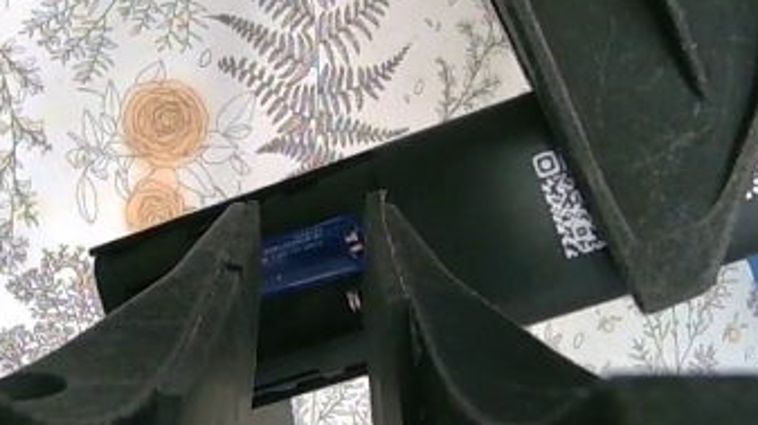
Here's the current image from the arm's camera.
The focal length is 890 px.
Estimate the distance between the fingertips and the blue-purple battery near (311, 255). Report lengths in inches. Looks like 0.6 inches.
